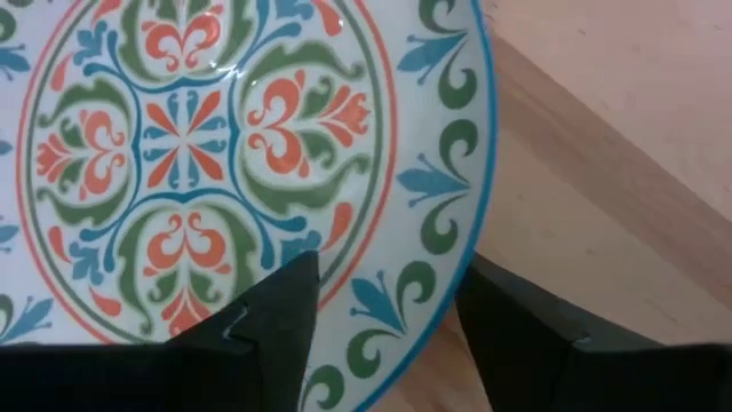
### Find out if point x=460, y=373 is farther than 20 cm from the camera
No.

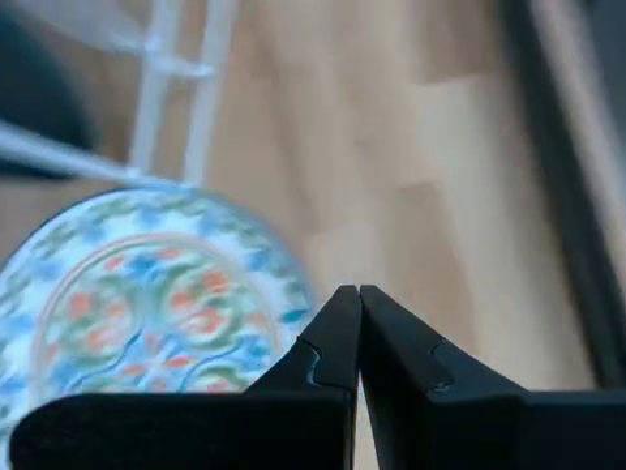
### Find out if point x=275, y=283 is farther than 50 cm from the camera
No.

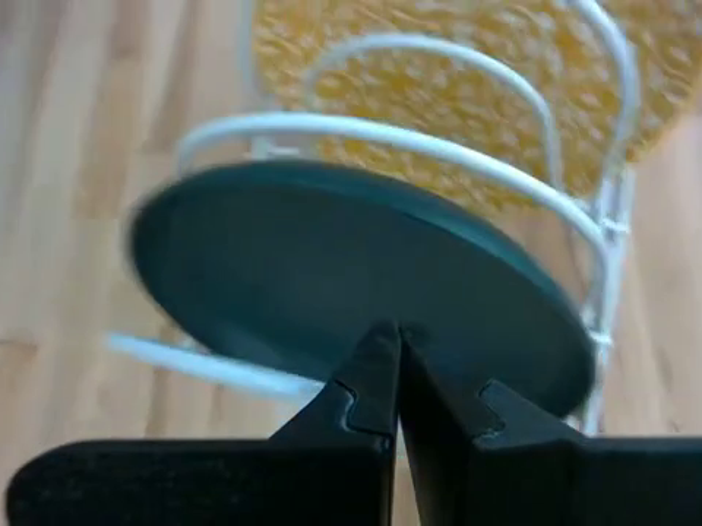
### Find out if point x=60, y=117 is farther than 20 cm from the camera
Yes.

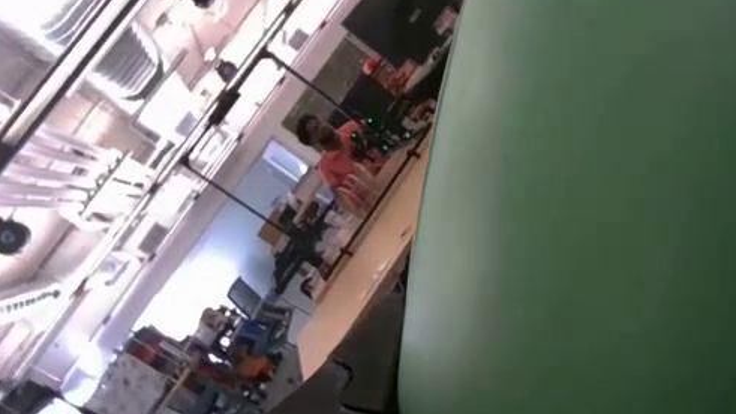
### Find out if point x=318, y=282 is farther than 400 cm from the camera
No.

